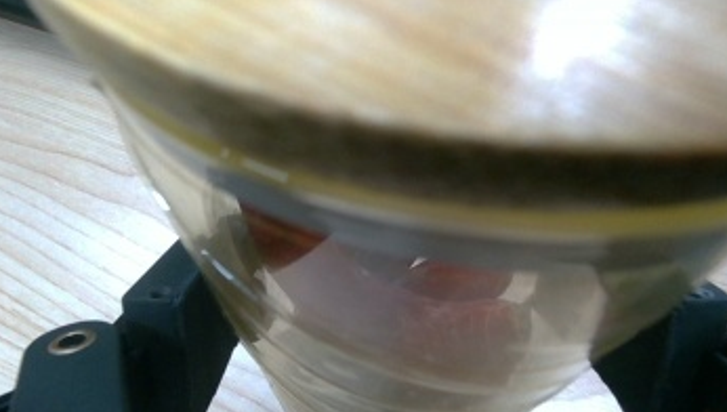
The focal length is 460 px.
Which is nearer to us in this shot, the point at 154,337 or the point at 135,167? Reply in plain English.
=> The point at 154,337 is closer.
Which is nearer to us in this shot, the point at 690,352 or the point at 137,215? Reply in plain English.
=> The point at 690,352 is closer.
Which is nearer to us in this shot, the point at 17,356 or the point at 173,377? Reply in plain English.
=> The point at 173,377 is closer.
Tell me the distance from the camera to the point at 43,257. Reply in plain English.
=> Close to 7.4 inches.
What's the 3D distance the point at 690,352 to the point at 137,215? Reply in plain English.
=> Around 7.9 inches, point to point.
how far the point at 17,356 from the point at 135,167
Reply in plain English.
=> About 3.6 inches.
